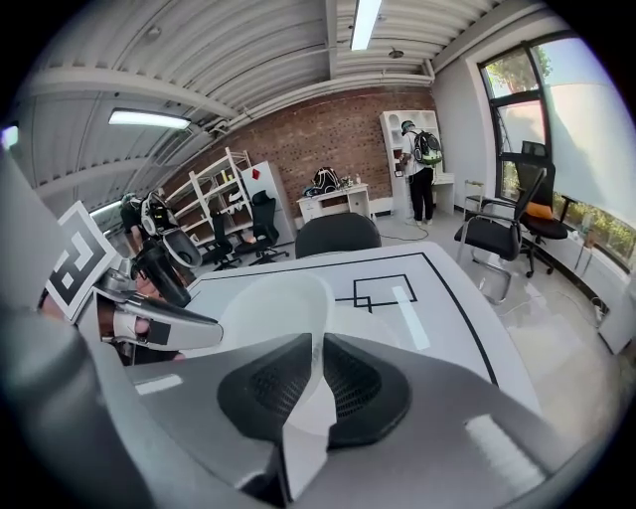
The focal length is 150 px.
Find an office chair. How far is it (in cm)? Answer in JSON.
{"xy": [338, 234], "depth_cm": 70.4}
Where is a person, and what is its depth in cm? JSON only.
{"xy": [420, 167], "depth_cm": 166.6}
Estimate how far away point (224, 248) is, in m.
2.333
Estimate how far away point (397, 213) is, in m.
2.538
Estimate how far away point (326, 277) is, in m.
0.305
